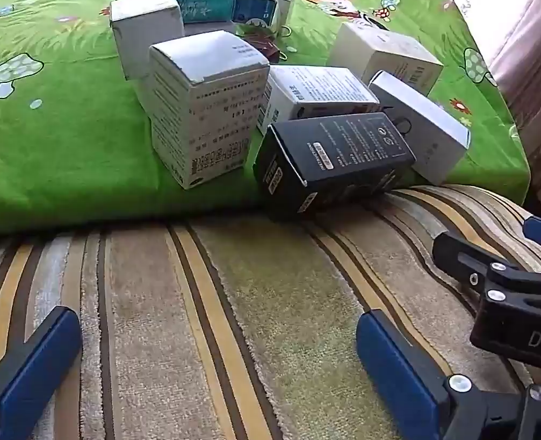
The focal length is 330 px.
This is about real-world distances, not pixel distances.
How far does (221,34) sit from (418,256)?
14.4 cm

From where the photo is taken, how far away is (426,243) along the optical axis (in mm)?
162

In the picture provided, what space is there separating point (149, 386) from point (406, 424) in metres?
0.08

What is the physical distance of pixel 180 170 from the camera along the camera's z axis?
0.16 metres

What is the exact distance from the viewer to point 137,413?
8.4 centimetres

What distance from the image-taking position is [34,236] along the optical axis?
147mm

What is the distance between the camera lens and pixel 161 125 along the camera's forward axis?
6.12 inches

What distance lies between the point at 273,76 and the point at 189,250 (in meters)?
0.11

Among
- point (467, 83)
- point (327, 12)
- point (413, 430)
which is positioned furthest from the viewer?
point (327, 12)

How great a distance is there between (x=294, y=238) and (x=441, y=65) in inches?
9.45

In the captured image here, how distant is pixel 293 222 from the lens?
0.571 feet

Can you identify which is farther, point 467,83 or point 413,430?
point 467,83

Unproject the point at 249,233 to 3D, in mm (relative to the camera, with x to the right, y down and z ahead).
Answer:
(-11, 7, 166)

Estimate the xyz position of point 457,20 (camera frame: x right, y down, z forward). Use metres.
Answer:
(0.303, -0.295, 0.380)

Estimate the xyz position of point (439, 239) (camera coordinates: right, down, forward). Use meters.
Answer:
(0.086, 0.010, 0.152)

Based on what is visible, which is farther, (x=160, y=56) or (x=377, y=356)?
(x=160, y=56)

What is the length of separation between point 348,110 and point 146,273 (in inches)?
5.74

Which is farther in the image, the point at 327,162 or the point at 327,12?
the point at 327,12

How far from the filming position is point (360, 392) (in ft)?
0.33

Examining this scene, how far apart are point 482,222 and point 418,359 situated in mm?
138

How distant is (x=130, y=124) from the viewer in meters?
0.19

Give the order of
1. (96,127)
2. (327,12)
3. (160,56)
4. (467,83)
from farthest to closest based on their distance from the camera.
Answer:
(327,12) > (467,83) > (96,127) > (160,56)

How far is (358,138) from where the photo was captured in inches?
6.82
